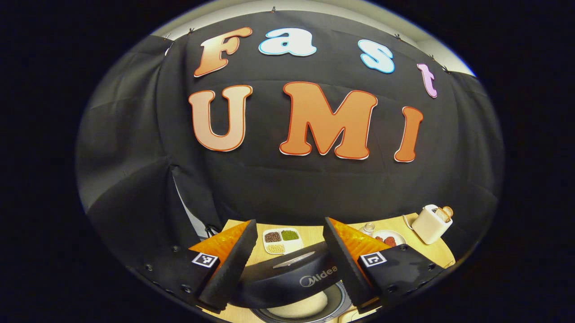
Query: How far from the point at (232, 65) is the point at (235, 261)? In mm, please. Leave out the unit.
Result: 648
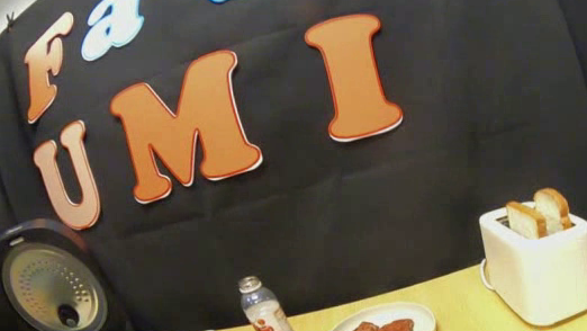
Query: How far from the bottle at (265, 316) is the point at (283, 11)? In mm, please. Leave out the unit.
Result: 692
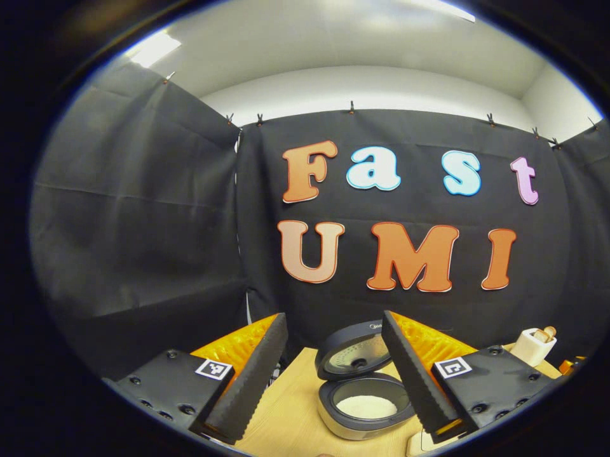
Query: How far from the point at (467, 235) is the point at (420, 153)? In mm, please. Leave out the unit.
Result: 450
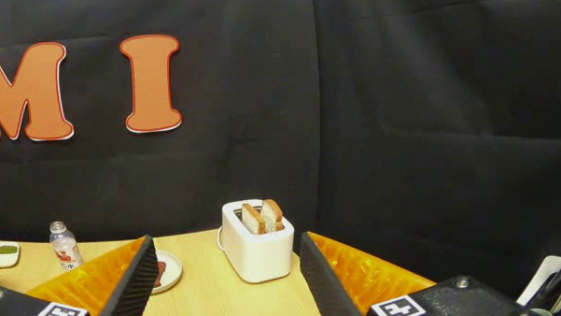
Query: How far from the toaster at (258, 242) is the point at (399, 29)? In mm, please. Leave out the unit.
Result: 699
